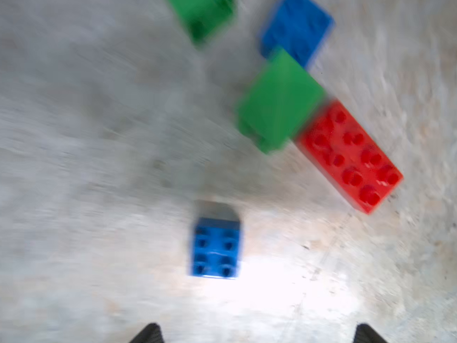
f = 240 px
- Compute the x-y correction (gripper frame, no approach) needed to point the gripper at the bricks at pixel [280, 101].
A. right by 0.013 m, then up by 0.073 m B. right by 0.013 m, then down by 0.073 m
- A
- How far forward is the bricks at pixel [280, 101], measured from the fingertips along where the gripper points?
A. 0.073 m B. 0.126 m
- A
